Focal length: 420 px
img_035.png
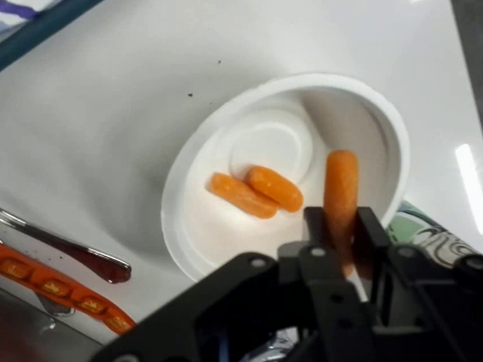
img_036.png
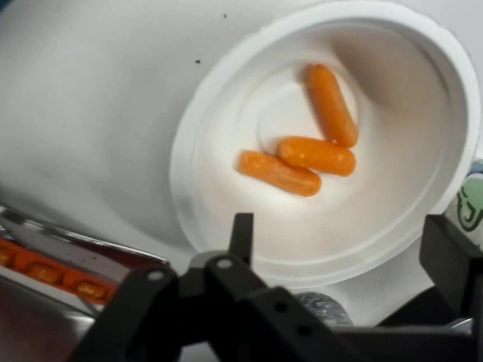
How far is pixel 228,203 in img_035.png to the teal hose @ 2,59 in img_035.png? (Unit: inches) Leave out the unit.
6.4
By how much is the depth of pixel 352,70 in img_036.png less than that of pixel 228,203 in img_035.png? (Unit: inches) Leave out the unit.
2.9
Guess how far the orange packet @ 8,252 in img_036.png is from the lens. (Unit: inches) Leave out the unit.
9.6
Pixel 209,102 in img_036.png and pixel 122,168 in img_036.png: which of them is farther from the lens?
pixel 122,168 in img_036.png
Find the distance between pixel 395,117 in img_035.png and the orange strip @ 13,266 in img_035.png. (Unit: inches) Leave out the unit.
10.0
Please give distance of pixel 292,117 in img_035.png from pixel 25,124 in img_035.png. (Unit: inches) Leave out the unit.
6.3
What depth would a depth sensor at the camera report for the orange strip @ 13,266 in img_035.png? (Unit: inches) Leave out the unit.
10.6
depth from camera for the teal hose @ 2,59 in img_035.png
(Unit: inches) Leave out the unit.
7.7
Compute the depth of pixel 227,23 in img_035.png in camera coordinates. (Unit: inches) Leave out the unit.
9.5
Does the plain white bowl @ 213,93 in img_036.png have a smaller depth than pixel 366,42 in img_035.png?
Yes
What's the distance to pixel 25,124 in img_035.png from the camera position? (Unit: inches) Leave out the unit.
9.5
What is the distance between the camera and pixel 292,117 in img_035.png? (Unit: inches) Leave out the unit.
11.0
